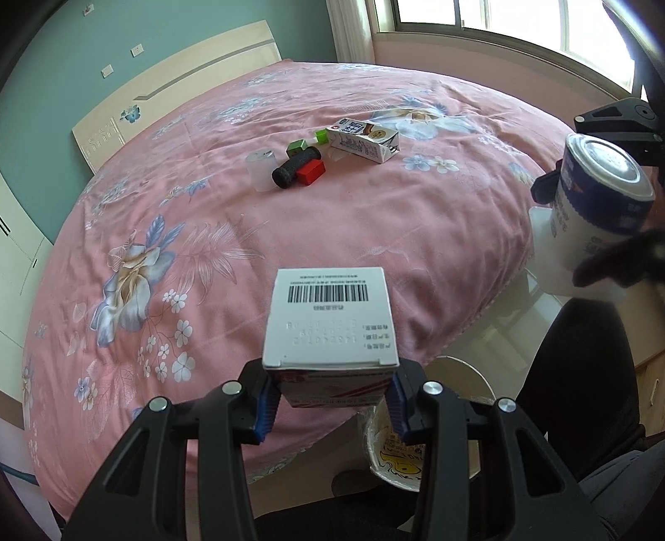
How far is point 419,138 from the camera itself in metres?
0.378

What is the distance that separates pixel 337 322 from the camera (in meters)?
0.084

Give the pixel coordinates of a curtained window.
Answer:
(499,15)

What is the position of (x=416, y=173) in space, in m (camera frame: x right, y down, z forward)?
(0.113, -0.132, 0.315)

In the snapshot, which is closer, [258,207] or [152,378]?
[152,378]

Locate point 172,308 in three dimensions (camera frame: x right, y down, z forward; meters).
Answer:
(-0.188, 0.043, 0.254)

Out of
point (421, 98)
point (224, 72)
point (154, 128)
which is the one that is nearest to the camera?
point (421, 98)

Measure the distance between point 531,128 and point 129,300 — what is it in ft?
2.752

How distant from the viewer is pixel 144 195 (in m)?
0.488

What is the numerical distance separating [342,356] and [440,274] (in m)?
0.210

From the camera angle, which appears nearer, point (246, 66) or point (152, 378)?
point (152, 378)

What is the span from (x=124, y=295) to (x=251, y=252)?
0.791 ft

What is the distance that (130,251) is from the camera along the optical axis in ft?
1.189

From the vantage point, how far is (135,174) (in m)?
0.690

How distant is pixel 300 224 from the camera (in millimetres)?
294

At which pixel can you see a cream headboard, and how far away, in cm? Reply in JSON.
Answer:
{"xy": [181, 86], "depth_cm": 131.9}

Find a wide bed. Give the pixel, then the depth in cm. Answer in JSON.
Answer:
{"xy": [257, 232], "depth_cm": 30.3}

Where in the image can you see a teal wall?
(61, 78)

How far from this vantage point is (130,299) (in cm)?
28.7

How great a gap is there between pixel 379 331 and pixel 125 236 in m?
0.558

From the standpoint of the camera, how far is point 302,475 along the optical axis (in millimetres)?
549
